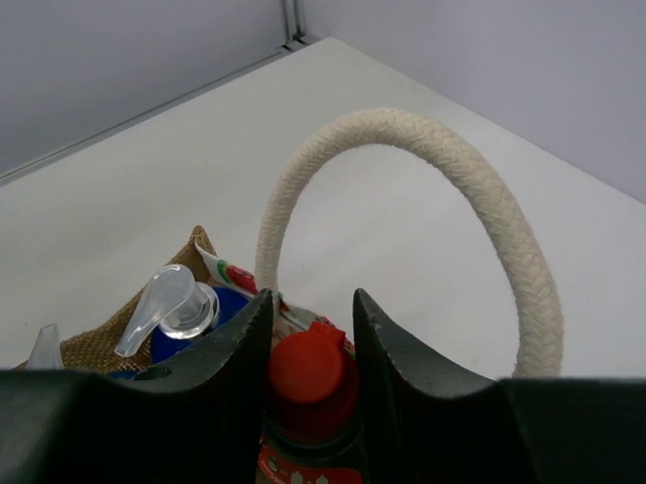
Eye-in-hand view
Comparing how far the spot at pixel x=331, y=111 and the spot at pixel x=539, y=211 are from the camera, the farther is the spot at pixel x=331, y=111.
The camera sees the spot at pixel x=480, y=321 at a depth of 13.0 in.
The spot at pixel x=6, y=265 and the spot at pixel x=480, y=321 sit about 18.1 in from each other.
